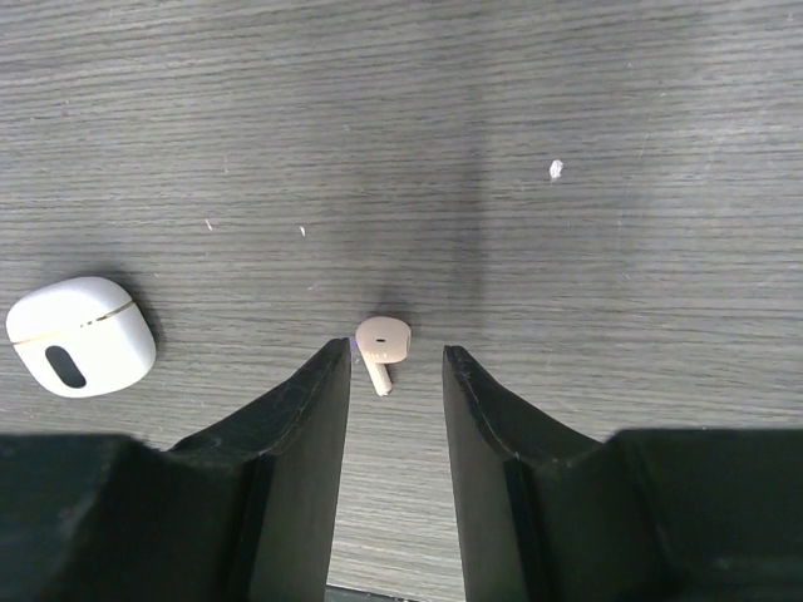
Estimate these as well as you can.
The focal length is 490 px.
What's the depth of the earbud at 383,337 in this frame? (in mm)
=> Roughly 156 mm
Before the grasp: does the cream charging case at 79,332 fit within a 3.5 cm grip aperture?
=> No
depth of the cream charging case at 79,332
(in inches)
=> Roughly 6.7 in
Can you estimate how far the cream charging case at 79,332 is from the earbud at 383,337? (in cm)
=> Roughly 10.8 cm
